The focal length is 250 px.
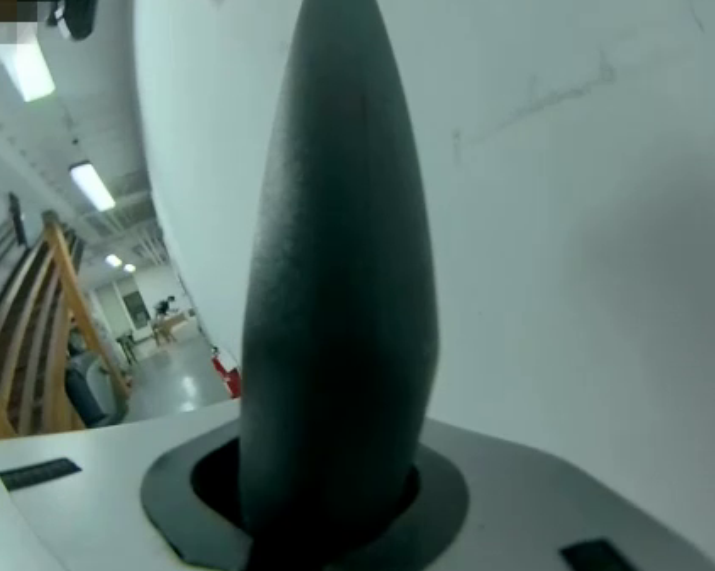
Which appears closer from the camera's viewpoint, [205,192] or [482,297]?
[482,297]

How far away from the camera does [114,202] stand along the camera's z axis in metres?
2.111

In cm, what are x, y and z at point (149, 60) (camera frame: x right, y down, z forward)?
(-70.0, -78.6, 50.7)

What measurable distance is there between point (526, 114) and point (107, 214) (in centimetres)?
412.6

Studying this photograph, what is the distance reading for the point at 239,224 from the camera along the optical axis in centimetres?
41.1

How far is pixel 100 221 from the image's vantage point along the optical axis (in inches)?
94.03

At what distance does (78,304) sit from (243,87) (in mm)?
3591

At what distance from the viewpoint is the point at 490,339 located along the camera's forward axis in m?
0.160

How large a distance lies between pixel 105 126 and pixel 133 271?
120.82 inches

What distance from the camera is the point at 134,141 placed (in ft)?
5.375

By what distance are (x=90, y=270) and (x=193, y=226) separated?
4.383m

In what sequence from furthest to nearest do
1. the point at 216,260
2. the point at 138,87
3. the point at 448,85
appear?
the point at 138,87 > the point at 216,260 > the point at 448,85

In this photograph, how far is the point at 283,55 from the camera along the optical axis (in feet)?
0.538

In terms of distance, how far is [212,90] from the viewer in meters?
0.281

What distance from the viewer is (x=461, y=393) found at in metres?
0.199

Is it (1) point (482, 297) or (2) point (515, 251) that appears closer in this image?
(2) point (515, 251)

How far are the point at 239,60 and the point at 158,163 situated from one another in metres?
1.347

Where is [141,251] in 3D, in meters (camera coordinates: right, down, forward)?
(-3.603, -0.504, 3.352)

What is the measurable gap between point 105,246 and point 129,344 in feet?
5.527

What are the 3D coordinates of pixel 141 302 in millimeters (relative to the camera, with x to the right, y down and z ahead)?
(-3640, 378, 3447)

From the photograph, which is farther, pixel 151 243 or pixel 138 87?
pixel 151 243

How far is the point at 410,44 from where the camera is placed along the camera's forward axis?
0.105 metres

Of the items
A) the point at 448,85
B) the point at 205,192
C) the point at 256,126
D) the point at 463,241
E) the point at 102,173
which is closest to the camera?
the point at 448,85
